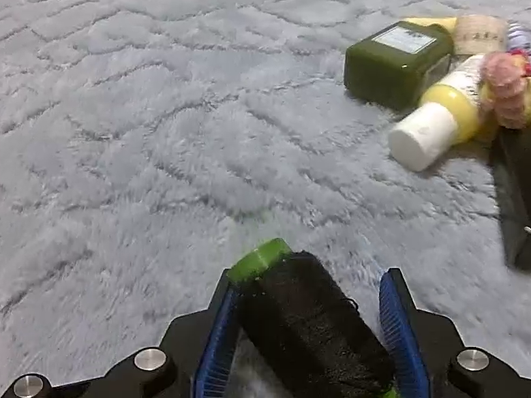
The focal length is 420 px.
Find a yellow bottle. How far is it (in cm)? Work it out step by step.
Location: (447, 116)
Opposite edges: (426, 90), (464, 141)
Size in the image = sqrt((464 - 426)^2 + (141 - 90)^2) = 64 px
Real size ≈ 2.9 cm
Distance from the camera = focal length * real size / size in the image = 420 * 2.9 / 64 = 19.0 cm
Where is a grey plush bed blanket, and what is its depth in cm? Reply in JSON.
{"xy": [41, 174], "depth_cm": 16.4}
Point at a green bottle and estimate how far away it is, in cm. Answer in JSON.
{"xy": [390, 67], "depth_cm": 19.9}
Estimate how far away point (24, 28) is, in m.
0.27
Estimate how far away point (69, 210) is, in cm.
15.1
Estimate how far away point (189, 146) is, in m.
0.18
